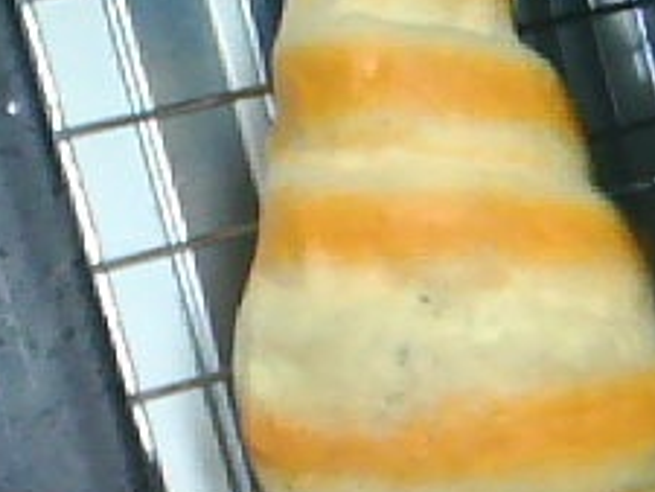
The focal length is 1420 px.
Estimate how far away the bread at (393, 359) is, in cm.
21.3
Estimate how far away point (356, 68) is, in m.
0.218
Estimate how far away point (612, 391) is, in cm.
21.2
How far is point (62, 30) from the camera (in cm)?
27.4
